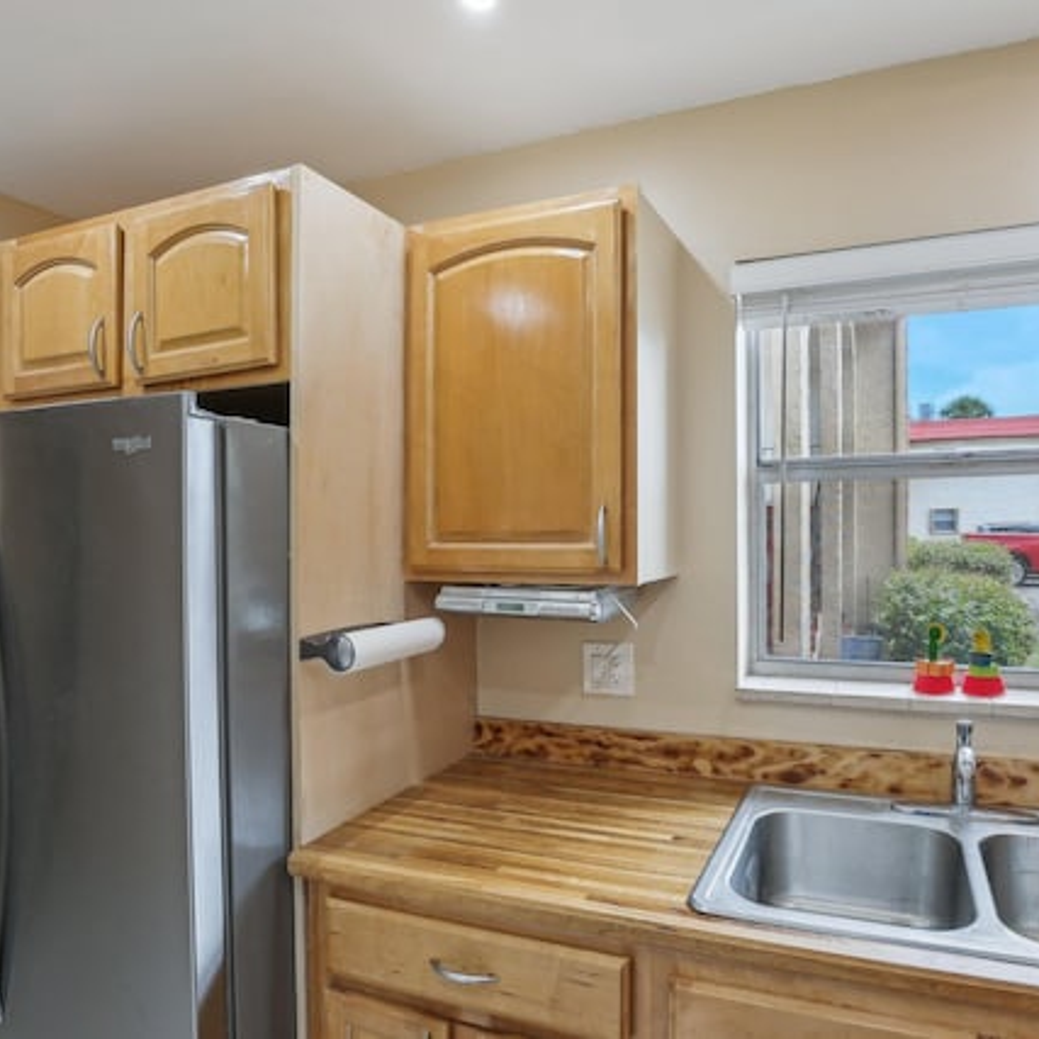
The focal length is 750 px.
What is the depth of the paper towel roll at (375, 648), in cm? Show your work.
Edges: (320, 659), (446, 635)
True span ≈ 24.1 cm
Apparent span = sqrt((446 - 320)^2 + (659 - 635)^2) = 128 px
Depth = focal length * true span / apparent span = 750 * 24.1 / 128 = 141.2 cm
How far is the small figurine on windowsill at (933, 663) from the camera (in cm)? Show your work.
Edges: (934, 622), (933, 696)
True span ≈ 15.8 cm
Apparent span = sqrt((934 - 933)^2 + (696 - 622)^2) = 74 px
Depth = focal length * true span / apparent span = 750 * 15.8 / 74 = 160.1 cm
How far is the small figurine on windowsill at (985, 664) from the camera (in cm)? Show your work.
Edges: (986, 629), (973, 697)
True span ≈ 14.5 cm
Apparent span = sqrt((986 - 973)^2 + (697 - 629)^2) = 69 px
Depth = focal length * true span / apparent span = 750 * 14.5 / 69 = 157.6 cm
